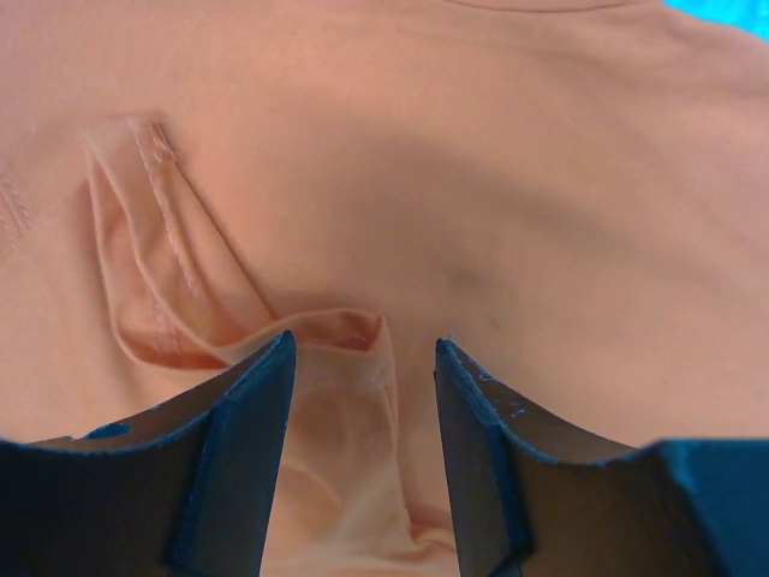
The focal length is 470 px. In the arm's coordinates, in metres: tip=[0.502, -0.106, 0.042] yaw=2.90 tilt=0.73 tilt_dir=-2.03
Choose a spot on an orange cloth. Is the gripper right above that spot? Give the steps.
Orange cloth: at (530, 179)
Where the gripper would land: (355, 330)
Offset right in the image ≈ 0.065 m
Offset up in the image ≈ 0.054 m
Image right, in the arm's axes = (cos(yaw), sin(yaw)) = (cos(2.90), sin(2.90)) = (-0.971, 0.239)
Image up, in the arm's axes = (-sin(yaw), cos(yaw)) = (-0.239, -0.971)
Move = offset right * image right + offset up * image up = 0.065 * (-0.971, 0.239) + 0.054 * (-0.239, -0.971) = (-0.076, -0.037) m
Target = tip + move = (0.502, -0.106) + (-0.076, -0.037) = (0.426, -0.143) m
Distance to move = sqrt((-0.076)^2 + (-0.037)^2) = 0.085 m
Lined up (within 0.02 m)? 0.085 >= 0.02, so no
